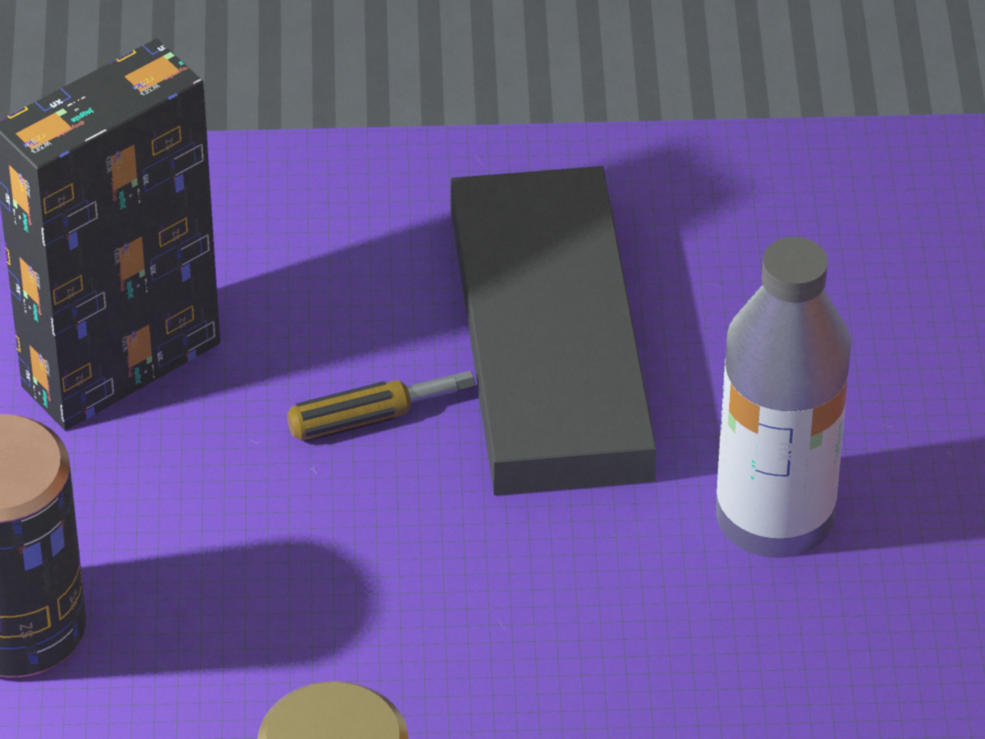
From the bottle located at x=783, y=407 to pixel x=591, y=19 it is one hundred sixty-eight centimetres.
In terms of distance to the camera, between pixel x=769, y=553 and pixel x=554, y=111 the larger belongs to pixel x=554, y=111.
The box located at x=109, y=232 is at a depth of two hundred six centimetres.
